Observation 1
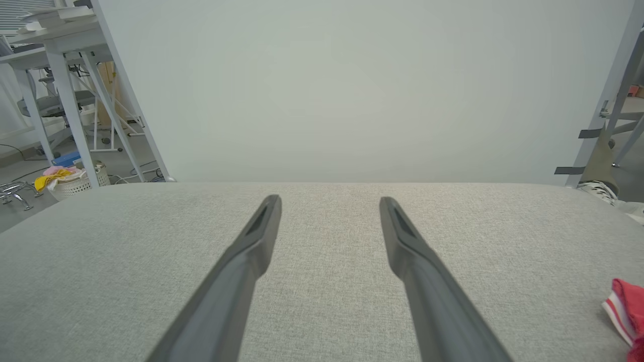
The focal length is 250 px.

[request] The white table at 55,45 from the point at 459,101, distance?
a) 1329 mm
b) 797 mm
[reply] a
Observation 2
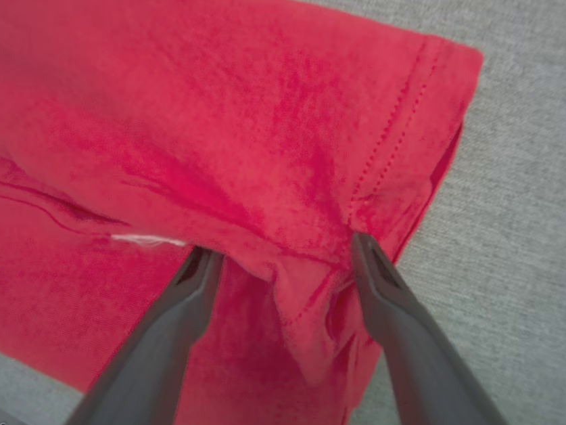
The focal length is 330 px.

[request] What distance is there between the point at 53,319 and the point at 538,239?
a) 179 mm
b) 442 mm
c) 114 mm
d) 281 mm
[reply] a
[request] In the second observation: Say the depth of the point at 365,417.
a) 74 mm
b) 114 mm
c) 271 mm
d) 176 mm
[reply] b
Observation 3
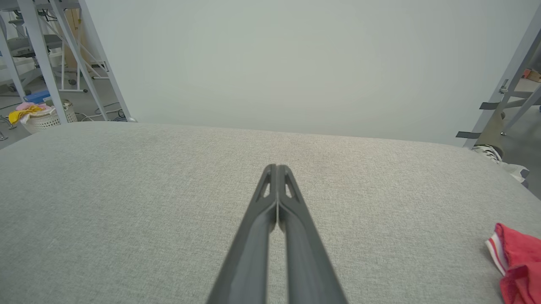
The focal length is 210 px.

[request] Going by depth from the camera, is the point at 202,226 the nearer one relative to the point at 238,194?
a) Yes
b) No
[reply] a
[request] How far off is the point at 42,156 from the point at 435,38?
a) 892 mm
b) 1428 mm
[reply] a
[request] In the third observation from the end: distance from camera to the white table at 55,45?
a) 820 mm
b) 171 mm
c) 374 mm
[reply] a
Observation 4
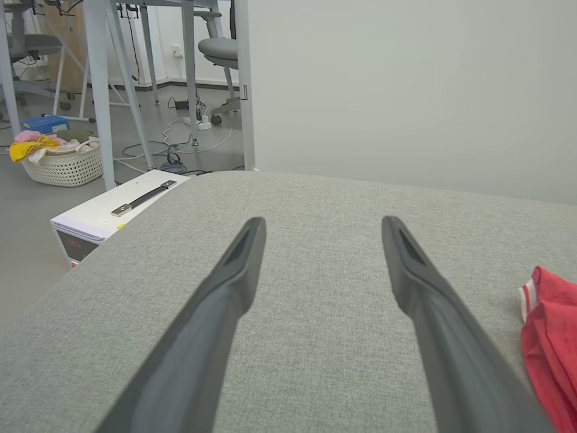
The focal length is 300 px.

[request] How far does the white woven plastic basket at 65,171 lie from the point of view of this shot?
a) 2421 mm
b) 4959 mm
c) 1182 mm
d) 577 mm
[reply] c
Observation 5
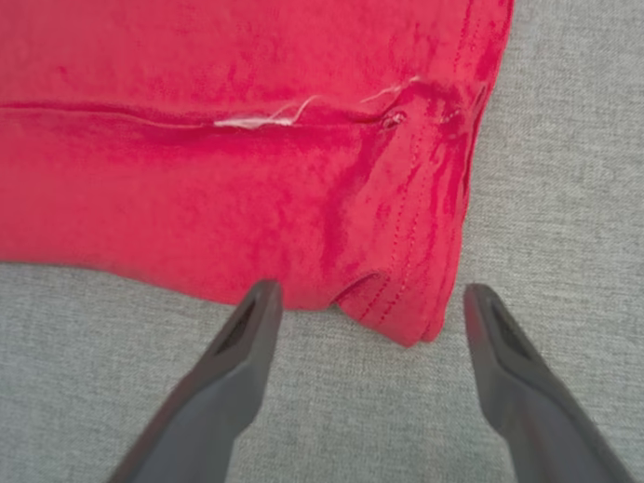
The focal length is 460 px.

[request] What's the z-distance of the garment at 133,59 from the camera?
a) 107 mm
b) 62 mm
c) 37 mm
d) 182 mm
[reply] d
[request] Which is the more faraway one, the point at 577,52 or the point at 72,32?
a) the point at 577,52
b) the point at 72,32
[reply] b
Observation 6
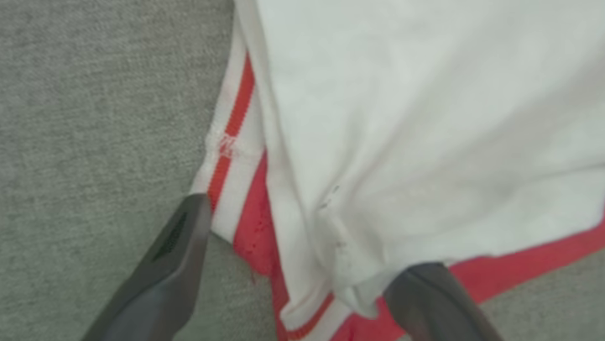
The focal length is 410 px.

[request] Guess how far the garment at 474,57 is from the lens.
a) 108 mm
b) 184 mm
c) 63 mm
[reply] a
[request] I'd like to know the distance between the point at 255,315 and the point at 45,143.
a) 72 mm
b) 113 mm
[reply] a
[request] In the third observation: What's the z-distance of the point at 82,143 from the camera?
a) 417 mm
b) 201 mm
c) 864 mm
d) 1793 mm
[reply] a
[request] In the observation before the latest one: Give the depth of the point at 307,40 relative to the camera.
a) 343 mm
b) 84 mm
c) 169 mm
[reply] c
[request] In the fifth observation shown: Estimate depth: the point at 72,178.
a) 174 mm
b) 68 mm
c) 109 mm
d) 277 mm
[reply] a
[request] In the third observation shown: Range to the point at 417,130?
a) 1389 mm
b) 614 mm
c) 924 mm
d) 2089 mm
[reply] b
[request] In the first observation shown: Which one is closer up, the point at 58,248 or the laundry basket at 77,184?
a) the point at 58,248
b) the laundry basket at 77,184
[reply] a
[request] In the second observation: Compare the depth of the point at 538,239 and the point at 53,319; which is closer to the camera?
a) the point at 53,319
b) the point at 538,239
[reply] b
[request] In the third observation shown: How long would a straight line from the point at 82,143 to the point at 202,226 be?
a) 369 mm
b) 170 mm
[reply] a
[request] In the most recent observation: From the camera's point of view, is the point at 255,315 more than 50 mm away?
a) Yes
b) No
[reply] a
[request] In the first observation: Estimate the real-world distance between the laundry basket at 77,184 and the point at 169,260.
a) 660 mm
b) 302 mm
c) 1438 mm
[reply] c
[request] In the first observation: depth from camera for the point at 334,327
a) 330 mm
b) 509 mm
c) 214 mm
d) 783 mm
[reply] c
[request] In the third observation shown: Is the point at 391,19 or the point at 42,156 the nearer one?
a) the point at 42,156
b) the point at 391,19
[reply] a
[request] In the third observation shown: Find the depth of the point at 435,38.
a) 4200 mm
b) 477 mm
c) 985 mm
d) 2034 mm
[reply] b
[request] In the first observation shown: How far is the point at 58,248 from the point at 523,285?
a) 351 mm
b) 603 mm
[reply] b
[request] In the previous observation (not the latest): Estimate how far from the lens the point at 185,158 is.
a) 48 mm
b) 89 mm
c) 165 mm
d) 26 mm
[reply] c
